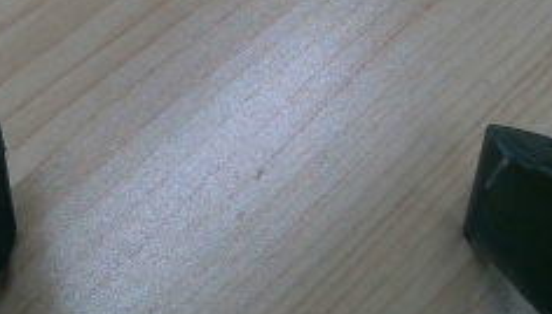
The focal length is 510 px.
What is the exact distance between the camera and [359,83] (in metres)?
0.12

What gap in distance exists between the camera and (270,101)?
0.11 metres

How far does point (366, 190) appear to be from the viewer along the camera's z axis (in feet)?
0.35

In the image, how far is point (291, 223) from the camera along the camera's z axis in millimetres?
103

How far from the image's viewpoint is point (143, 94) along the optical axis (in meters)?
0.11

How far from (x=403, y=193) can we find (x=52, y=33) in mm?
86

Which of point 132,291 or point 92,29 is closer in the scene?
point 132,291

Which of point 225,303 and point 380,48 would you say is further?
point 380,48

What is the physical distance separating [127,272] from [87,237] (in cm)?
1.1

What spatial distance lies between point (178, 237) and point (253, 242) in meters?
0.01

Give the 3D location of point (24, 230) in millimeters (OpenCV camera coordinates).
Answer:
(-49, 15, 94)

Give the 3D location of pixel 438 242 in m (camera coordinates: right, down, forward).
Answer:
(0.032, 0.017, 0.105)

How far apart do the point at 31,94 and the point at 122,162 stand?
26mm

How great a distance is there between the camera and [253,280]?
0.318ft

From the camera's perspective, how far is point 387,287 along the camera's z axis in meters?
0.10

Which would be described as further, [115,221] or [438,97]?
[438,97]

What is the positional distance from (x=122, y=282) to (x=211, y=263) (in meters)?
0.02

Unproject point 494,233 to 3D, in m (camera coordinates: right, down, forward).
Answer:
(0.036, 0.013, 0.089)

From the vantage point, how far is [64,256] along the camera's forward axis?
0.306ft

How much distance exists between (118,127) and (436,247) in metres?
0.07

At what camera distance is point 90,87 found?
0.11 m
